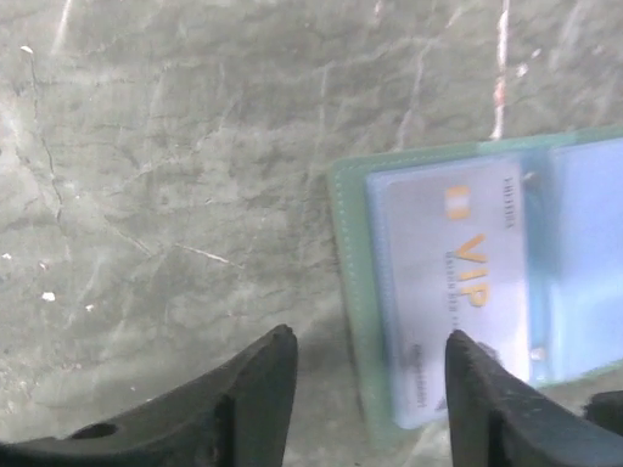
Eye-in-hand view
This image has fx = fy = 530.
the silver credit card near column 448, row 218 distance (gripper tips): 0.06 m.
